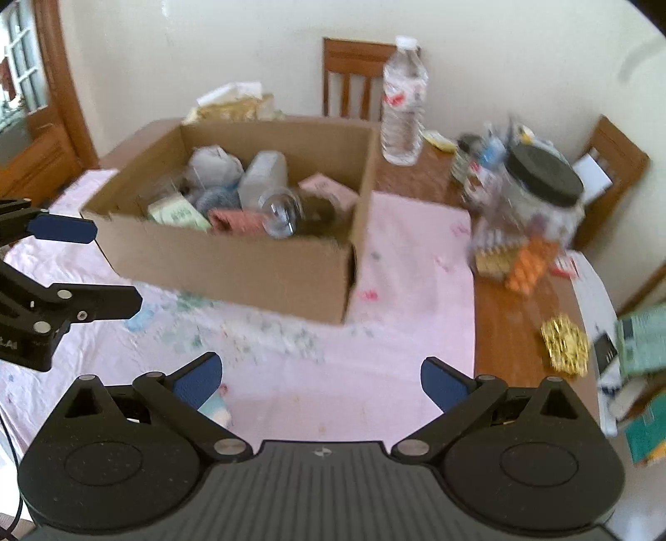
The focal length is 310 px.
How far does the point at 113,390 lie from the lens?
0.245ft

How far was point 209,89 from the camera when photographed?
1.256 metres

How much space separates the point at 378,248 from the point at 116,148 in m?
0.704

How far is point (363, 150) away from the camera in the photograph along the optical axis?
0.362 meters

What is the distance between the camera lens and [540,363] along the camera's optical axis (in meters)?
0.257

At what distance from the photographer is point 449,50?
2.858ft

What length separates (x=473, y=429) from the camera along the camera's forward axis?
6.4cm

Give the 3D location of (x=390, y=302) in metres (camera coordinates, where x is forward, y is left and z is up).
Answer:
(0.307, -0.068, -0.017)

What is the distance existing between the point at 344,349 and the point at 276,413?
0.274ft

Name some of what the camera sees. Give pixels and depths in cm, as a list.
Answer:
- pink floral cloth (291,375): 25.9 cm
- brown wooden table (512,329): 28.5 cm

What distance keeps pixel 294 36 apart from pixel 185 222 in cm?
120.1

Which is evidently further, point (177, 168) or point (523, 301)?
point (177, 168)

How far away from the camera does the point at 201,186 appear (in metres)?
0.362

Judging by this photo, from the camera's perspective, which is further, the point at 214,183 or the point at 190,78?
the point at 190,78

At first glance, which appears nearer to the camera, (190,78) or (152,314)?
(152,314)

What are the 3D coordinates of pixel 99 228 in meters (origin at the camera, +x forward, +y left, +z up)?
(0.263, 0.237, 0.060)

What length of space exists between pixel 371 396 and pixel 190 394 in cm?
17.9

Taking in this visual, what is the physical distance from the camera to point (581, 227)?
839 millimetres
